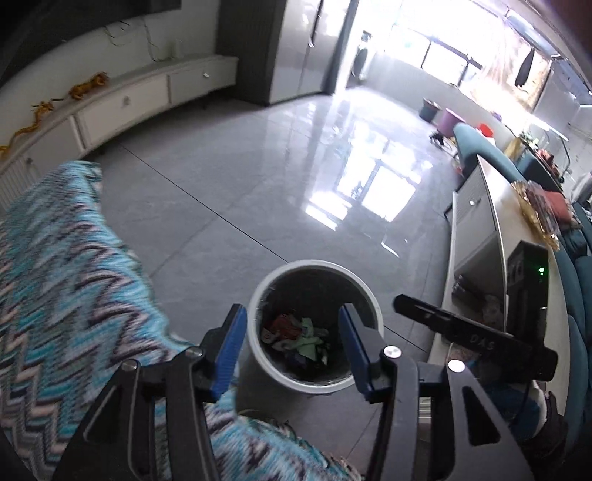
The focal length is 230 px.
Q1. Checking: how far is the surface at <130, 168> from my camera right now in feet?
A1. Relative to the camera, the surface at <130, 168> sits at a depth of 2.8 feet.

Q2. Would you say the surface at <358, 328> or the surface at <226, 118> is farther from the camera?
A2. In this photo, of the surface at <358, 328> and the surface at <226, 118>, the more distant one is the surface at <226, 118>.

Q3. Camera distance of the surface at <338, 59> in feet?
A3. The distance between the camera and the surface at <338, 59> comes out to 5.2 feet.

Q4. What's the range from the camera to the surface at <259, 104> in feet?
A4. Along the camera's viewing axis, the surface at <259, 104> is 4.7 feet out.

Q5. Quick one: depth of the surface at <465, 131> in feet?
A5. The surface at <465, 131> sits 4.3 feet from the camera.

